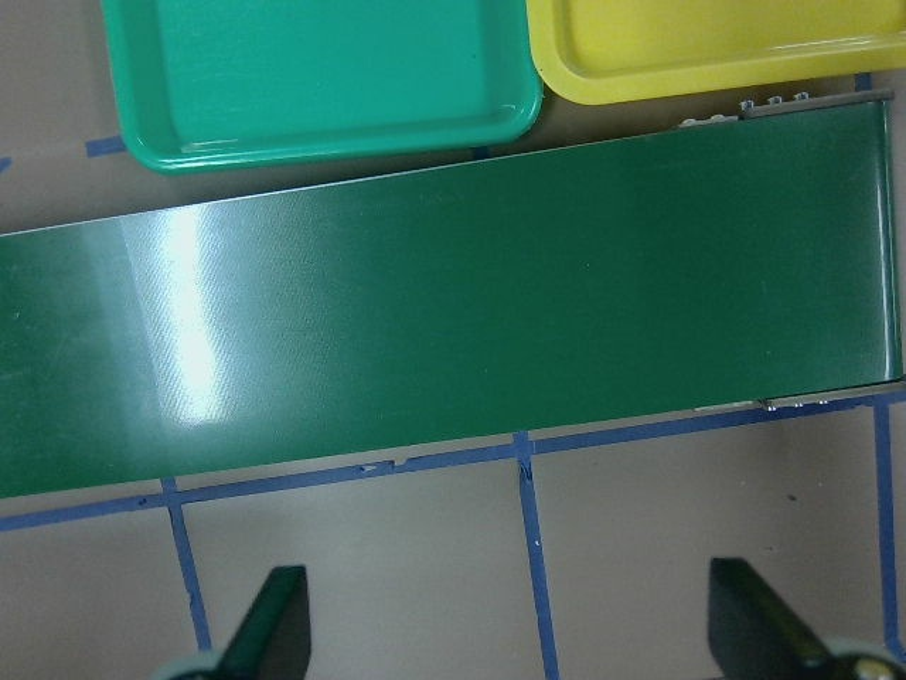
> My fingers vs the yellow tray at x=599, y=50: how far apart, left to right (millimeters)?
75 mm right
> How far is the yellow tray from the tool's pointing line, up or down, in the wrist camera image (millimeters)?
206 mm up
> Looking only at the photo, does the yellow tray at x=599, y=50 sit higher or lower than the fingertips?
higher
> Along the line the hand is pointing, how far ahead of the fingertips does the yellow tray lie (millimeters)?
266 mm
